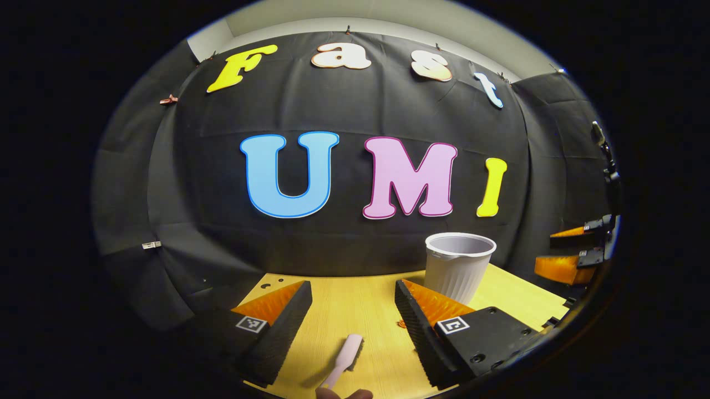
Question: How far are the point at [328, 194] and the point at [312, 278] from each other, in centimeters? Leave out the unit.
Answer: 47

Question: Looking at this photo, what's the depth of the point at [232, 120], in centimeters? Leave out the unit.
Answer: 51

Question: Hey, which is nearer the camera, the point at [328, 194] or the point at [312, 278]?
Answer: point at [328, 194]

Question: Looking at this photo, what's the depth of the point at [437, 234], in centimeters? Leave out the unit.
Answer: 61

